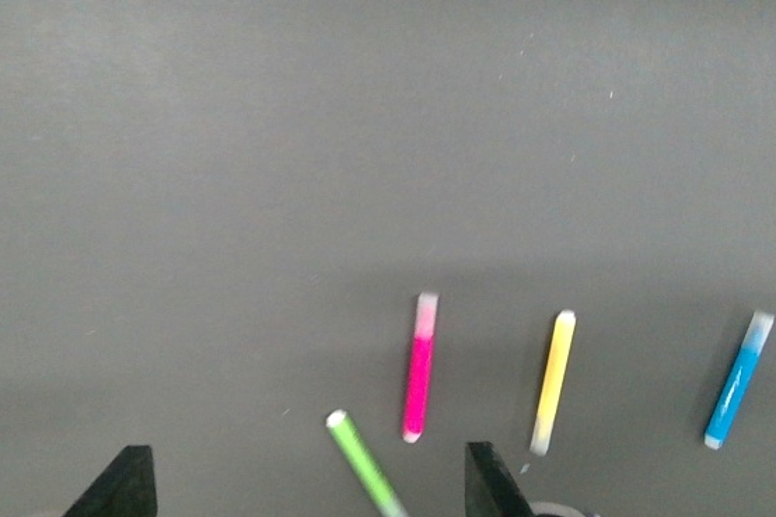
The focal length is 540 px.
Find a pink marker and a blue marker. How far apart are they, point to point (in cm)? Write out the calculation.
Pink marker: pixel (419, 370), depth ≈ 47.4 cm
Blue marker: pixel (738, 381), depth ≈ 50.6 cm
Gap in the image plane ≈ 30.6 cm
Depth gap = 50.6 − 47.4 = 3.2 cm
Total distance = √(gap in the image plane² + depth gap²) = √(30.6² + 3.2²) = 30.8 cm
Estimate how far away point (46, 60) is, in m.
0.394
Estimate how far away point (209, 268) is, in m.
0.441
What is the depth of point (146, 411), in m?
0.465
